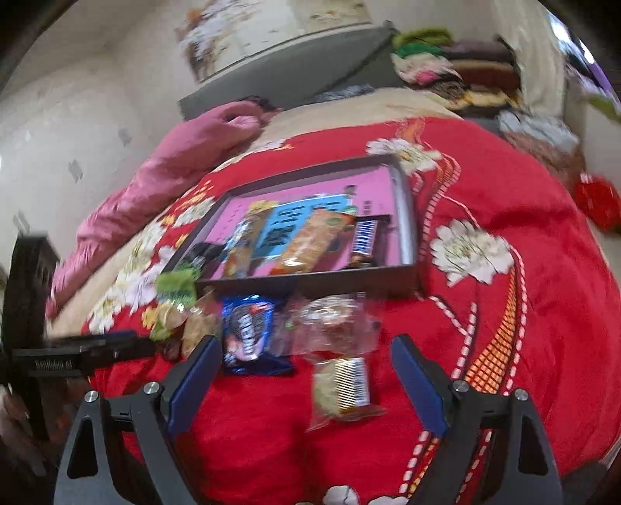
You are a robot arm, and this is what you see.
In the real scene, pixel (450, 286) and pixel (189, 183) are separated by 34.5 inches, point to point.
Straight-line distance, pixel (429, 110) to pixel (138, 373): 38.2 inches.
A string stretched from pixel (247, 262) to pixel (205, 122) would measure 31.8 inches.
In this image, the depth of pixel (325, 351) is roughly 6.2 inches.
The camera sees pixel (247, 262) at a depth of 9.9 inches.
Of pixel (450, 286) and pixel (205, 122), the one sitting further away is pixel (205, 122).
